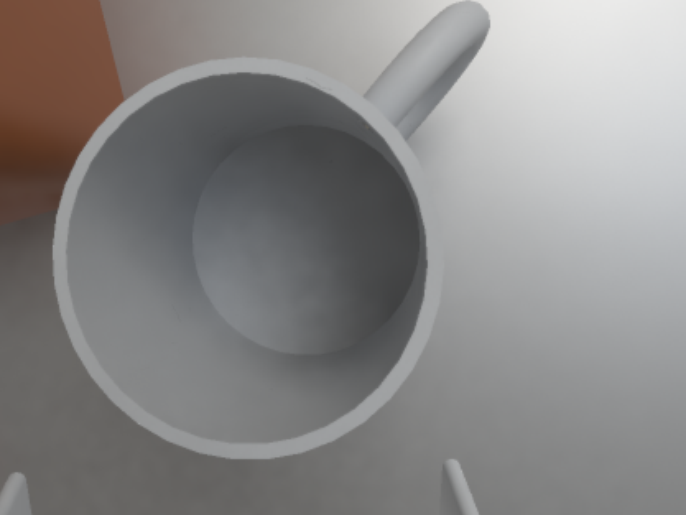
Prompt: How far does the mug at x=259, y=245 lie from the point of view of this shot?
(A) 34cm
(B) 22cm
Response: B

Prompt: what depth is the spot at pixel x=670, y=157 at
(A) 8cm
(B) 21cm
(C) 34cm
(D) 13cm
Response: B

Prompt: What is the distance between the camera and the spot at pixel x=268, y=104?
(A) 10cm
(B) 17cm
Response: B

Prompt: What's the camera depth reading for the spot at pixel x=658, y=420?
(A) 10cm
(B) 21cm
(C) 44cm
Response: B

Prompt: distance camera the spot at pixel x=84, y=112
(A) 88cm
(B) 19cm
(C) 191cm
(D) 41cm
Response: B

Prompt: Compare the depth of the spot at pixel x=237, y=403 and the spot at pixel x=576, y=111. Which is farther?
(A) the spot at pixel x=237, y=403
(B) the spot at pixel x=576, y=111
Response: B

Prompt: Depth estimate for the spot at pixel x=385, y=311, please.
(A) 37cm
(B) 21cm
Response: B

